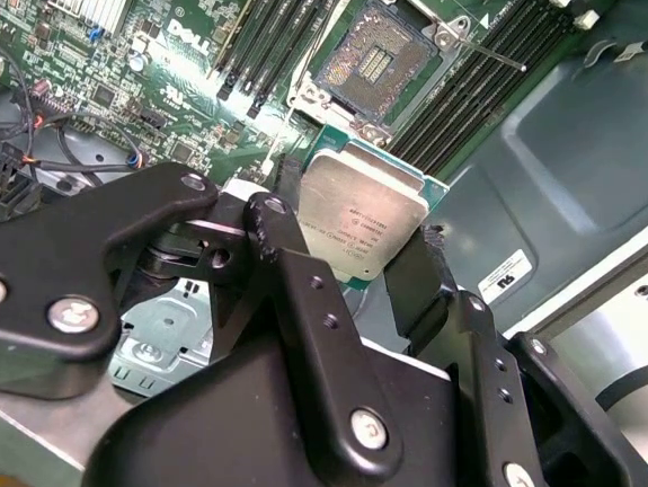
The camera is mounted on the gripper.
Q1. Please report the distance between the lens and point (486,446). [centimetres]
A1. roughly 7.3 centimetres

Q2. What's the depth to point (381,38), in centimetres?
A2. roughly 25.8 centimetres

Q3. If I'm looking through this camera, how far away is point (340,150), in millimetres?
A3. roughly 141 millimetres

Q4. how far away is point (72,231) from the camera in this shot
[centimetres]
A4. roughly 7.4 centimetres

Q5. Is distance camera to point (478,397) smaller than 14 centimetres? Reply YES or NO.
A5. YES

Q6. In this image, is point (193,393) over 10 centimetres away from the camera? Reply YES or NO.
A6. NO

